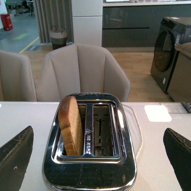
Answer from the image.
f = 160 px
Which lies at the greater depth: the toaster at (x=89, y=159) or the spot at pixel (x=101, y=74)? My answer is the spot at pixel (x=101, y=74).
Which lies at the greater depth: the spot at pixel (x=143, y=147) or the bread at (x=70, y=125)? My answer is the spot at pixel (x=143, y=147).
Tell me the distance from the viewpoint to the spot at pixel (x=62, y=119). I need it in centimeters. 26.6 cm or so.
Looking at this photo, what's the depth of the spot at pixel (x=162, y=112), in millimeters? Somewhere near 660 mm.
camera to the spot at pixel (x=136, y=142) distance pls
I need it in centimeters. Its depth is about 51.8 cm.
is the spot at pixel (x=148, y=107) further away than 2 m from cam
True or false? False
